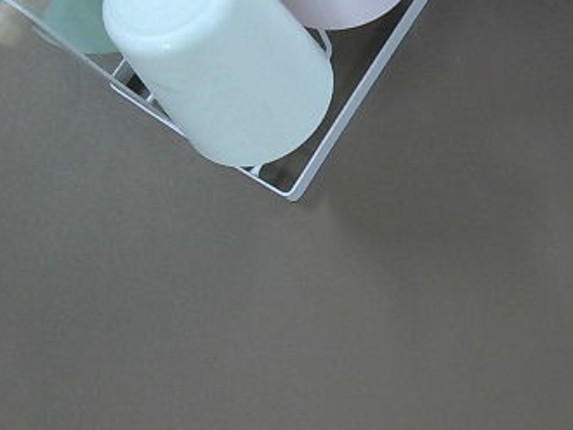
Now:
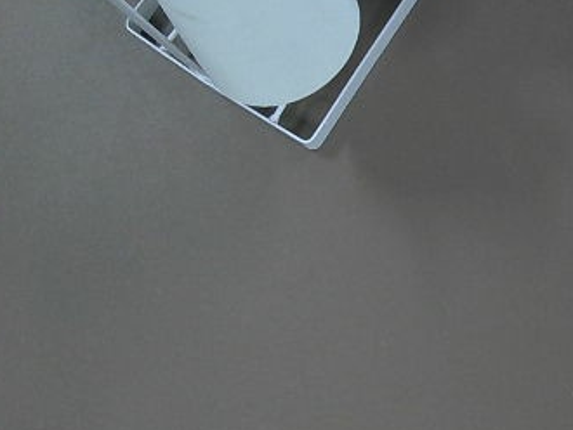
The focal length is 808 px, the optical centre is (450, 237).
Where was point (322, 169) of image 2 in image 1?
[302, 219]
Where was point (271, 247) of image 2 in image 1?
[253, 297]
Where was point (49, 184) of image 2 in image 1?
[36, 239]
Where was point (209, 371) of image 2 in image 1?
[194, 421]
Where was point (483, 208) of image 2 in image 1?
[459, 256]
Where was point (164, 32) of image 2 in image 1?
[142, 95]
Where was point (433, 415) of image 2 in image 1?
out of view
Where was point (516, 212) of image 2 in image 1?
[491, 259]
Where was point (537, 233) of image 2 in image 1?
[512, 279]
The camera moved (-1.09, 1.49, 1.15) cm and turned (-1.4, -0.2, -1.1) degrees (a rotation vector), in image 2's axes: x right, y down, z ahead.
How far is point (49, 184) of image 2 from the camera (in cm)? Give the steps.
Same point in image 1: (36, 239)
Lens distortion: small
Corrected for the turn = (36, 239) rotated by (1.4, 0.2, 1.1) degrees = (40, 211)
Disparity in y = 211 - 184 = 27 px
Pixels from centre = 211 - 237 = -26 px
Depth = (focal length × move down - pixels from centre × move ahead) / disparity = (808 × 1.49 - (-26) × 1.15) / 27 = (1203.92 - (-29.9)) / 27 = 1233.82 / 27 = 45.7 cm
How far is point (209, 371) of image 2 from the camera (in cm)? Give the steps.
Same point in image 1: (194, 421)
Lens distortion: small
Corrected for the turn = (194, 421) rotated by (1.4, 0.2, 1.1) degrees = (195, 395)
Disparity in y = 395 - 371 = 24 px
Pixels from centre = 395 - 237 = 158 px
Depth = (focal length × move down - pixels from centre × move ahead) / disparity = (808 × 1.49 - 158 × 1.15) / 24 = (1203.92 - 181.7) / 24 = 1022.22 / 24 = 42.6 cm
